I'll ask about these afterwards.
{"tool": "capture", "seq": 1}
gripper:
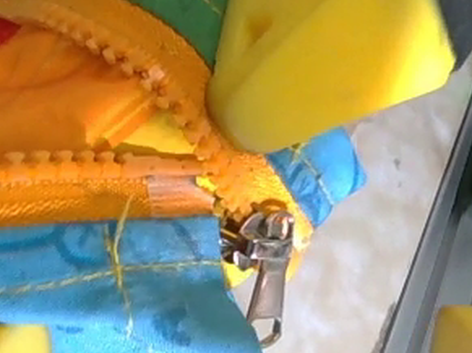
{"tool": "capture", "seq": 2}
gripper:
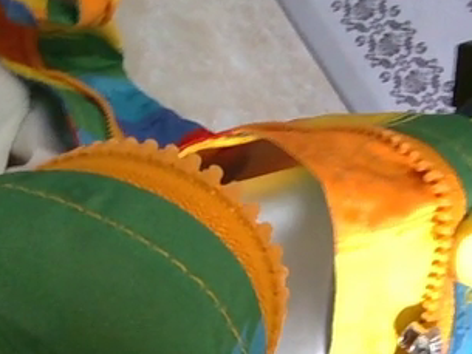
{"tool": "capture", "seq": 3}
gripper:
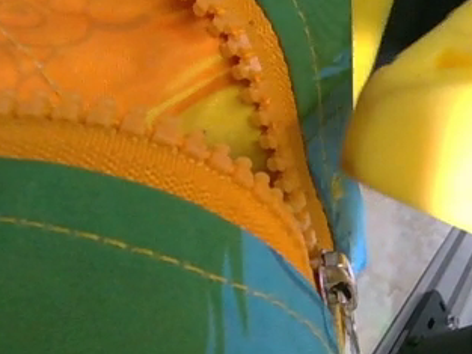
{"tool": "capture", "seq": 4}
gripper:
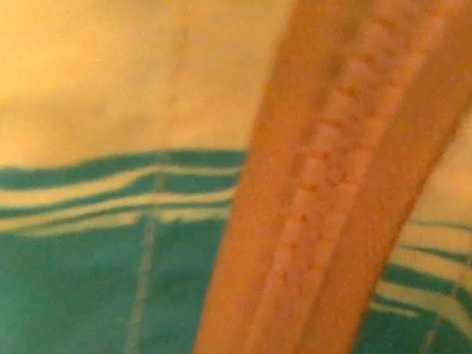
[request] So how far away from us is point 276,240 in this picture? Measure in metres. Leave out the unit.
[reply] 0.088
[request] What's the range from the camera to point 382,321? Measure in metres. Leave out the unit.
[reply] 0.087
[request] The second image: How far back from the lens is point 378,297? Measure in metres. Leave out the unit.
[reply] 0.143
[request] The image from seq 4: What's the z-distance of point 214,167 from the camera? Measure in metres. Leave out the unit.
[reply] 0.086
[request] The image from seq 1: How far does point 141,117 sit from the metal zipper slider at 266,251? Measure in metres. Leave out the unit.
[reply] 0.032
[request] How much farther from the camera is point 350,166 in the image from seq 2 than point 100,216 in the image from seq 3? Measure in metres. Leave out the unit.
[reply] 0.082
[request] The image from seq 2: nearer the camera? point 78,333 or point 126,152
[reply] point 78,333
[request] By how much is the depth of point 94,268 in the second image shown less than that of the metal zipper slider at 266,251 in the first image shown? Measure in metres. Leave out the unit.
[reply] 0.038
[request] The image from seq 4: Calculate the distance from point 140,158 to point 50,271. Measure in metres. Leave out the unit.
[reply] 0.023
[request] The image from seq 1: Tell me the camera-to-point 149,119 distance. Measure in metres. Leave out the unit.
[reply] 0.090
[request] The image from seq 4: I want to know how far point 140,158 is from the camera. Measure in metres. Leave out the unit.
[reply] 0.081
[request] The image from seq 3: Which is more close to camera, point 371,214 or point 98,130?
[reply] point 98,130
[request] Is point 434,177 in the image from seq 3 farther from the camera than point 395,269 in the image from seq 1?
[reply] No.
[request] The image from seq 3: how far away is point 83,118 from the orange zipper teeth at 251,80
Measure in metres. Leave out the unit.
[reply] 0.022
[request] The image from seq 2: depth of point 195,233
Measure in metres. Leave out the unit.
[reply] 0.075
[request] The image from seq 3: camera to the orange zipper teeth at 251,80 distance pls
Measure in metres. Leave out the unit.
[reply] 0.079
